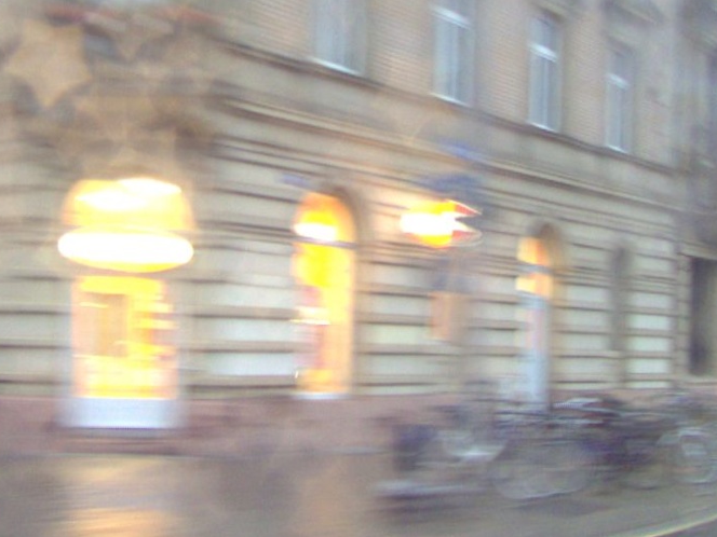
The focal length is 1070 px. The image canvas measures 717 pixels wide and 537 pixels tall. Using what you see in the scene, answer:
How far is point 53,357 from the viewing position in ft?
44.4

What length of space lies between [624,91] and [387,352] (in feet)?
32.4

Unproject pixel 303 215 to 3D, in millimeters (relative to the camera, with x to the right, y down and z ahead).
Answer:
(-789, -722, 15213)

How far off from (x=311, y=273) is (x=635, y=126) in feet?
28.9

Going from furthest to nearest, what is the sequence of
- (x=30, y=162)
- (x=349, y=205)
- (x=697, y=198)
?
(x=697, y=198)
(x=349, y=205)
(x=30, y=162)

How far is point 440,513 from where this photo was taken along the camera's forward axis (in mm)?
9925

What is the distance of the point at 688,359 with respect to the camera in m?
24.8

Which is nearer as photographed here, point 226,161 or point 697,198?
point 226,161

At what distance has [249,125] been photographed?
47.2 feet

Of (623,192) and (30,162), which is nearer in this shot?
(30,162)

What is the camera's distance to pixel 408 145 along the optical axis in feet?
56.1

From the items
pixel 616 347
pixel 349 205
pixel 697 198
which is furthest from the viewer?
pixel 616 347

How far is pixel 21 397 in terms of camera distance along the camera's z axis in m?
13.4

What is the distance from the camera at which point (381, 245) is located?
16612 millimetres

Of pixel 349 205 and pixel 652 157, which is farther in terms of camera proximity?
pixel 652 157

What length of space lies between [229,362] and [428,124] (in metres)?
5.65

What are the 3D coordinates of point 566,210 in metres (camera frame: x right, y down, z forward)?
(3.66, -0.97, 20.89)

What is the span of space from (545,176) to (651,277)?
4492 mm

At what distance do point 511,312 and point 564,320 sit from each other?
2106mm

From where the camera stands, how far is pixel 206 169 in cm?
1405

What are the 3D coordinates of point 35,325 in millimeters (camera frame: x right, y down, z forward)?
(-4186, 685, 13511)

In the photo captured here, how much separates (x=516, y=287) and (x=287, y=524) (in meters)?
11.1

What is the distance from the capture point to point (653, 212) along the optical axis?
78.1ft
